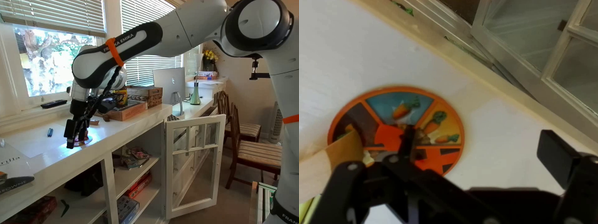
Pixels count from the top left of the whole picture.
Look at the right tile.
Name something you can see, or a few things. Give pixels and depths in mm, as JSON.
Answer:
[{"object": "round clock", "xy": [402, 116], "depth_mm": 152}]

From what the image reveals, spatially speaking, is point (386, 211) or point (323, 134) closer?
point (323, 134)

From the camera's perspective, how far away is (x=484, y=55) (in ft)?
2.895

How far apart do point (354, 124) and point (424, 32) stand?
0.247 feet

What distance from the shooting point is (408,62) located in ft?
0.437

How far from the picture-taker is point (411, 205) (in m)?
0.096

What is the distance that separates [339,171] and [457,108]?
86 millimetres

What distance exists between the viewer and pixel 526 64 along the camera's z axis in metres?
0.681

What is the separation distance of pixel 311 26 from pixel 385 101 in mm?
57

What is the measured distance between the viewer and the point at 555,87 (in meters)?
0.571

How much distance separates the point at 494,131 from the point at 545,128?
0.139 ft

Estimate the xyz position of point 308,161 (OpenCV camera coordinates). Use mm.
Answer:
(-85, 30, 134)

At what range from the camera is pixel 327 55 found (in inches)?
4.77

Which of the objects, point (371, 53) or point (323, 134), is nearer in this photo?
point (371, 53)

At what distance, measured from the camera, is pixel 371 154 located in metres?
0.165

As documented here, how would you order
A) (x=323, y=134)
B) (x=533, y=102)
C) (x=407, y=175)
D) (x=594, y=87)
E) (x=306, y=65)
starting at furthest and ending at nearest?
(x=594, y=87)
(x=533, y=102)
(x=323, y=134)
(x=306, y=65)
(x=407, y=175)

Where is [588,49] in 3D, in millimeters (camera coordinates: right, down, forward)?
(306, -139, 525)

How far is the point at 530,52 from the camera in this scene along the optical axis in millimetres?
714
